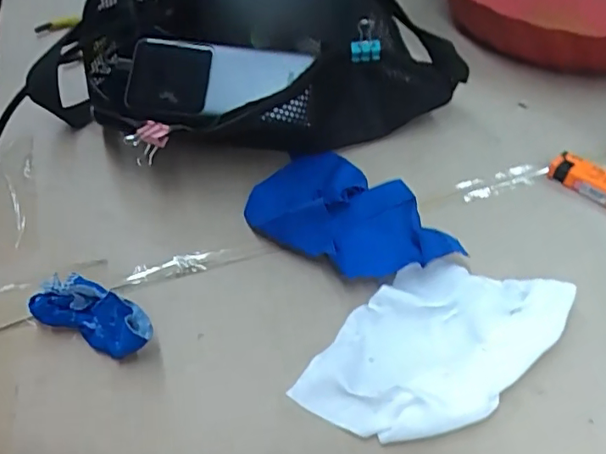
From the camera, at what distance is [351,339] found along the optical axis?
0.281m

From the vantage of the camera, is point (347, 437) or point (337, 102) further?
point (337, 102)

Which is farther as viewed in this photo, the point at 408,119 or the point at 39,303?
the point at 408,119

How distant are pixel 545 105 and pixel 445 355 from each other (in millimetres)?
252

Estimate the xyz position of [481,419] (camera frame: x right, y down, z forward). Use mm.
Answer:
(81, 87, 251)

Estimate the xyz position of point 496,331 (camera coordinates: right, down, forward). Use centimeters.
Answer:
(9.8, 5.3, 27.9)

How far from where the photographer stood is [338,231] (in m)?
0.313

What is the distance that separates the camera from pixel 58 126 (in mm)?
414

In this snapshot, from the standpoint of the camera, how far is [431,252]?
0.291 metres

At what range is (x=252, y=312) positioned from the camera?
0.300 metres

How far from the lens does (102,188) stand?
0.380 metres

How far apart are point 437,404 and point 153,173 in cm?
23.5

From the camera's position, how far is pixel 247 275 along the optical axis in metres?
0.318

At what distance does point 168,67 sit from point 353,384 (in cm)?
26.7

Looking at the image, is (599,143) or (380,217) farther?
(599,143)

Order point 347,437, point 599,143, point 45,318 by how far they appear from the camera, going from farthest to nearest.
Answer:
point 599,143, point 45,318, point 347,437

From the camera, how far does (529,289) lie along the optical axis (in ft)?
0.969

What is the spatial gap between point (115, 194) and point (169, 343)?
5.07 inches

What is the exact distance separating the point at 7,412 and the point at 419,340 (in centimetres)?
20.8

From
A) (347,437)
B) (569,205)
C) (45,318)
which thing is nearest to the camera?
(347,437)

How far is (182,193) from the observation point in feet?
1.221

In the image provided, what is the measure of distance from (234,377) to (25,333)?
0.406 feet

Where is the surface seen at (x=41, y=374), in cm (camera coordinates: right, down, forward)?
(-13.5, 7.6, 28.6)
